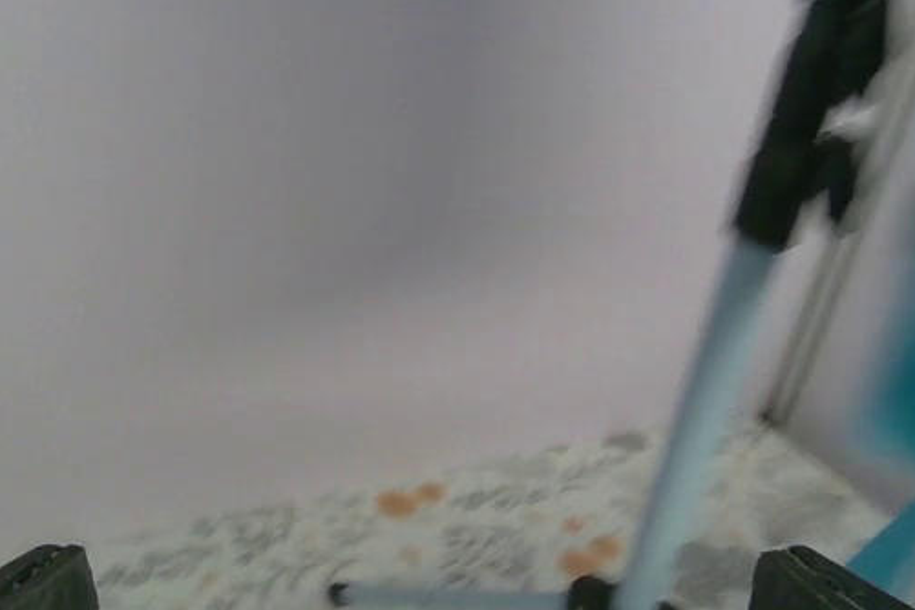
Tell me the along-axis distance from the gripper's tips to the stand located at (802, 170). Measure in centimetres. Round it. Around 18 cm forward.
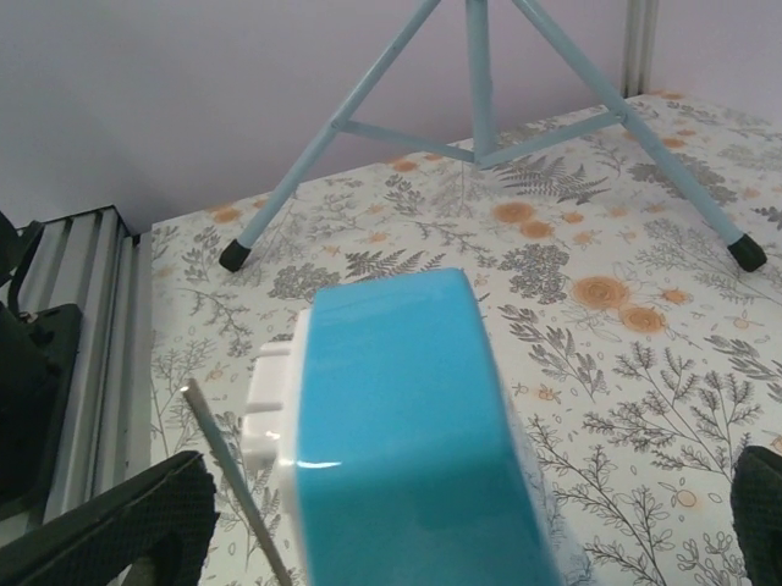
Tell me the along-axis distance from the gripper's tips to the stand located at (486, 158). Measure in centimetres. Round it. Around 43 cm forward.
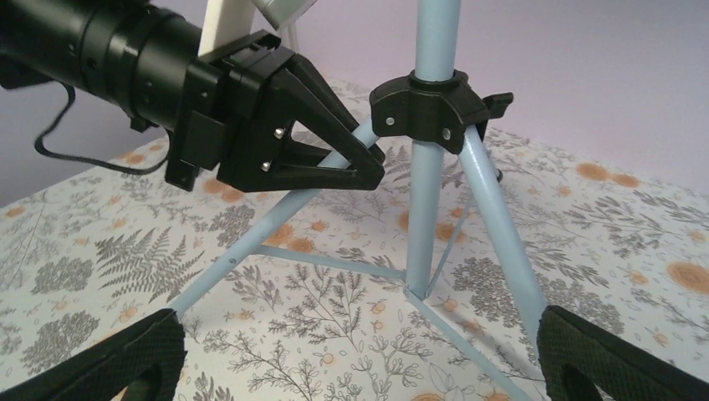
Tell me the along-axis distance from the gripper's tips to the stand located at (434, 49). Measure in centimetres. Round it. Around 11 cm forward.
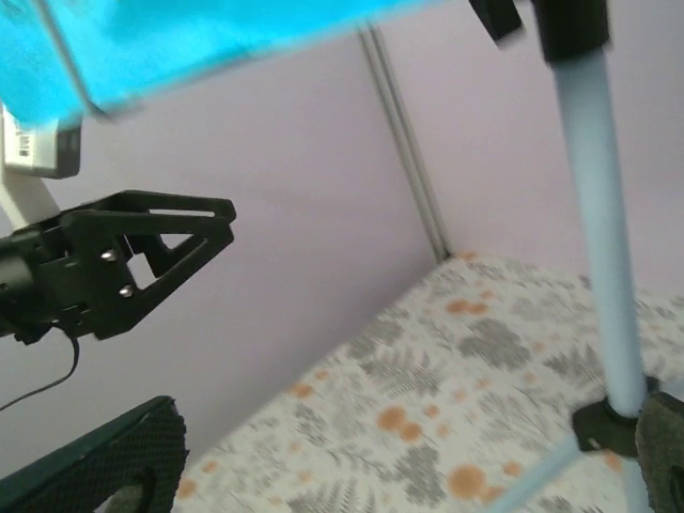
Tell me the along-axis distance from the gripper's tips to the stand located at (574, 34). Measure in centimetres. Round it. Around 10 cm forward.
